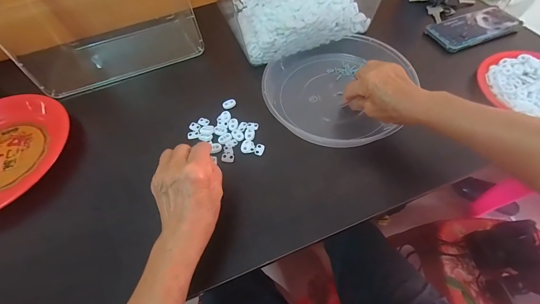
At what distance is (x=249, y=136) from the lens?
39.7 centimetres

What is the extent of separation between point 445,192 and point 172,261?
111.8cm

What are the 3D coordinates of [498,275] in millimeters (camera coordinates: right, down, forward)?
(480, 258, 535)

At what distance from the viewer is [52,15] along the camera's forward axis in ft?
1.726

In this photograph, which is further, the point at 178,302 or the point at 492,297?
the point at 492,297

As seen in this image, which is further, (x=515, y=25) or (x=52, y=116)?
(x=515, y=25)

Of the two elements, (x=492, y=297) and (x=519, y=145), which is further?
(x=492, y=297)

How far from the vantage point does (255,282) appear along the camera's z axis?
1.584ft

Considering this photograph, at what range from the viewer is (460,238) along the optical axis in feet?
1.942

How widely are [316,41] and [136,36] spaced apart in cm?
40.7

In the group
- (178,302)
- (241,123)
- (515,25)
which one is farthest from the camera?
(515,25)

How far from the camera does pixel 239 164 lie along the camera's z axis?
14.79 inches

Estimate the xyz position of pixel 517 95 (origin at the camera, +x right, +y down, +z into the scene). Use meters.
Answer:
(0.384, -0.088, 0.396)

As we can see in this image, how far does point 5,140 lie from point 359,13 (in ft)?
2.239

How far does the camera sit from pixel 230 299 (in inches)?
18.22

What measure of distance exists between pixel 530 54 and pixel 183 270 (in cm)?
62.5

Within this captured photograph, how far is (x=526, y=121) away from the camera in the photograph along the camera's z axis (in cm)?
25.3

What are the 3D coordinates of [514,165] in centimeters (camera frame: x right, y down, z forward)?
(24.4, 1.3, 25.5)

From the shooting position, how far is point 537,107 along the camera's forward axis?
37.7 cm

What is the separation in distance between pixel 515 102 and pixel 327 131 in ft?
0.937

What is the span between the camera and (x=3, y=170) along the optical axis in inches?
15.52

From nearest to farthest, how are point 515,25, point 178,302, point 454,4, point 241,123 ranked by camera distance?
point 178,302 < point 241,123 < point 515,25 < point 454,4

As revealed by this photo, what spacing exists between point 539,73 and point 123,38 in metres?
0.799
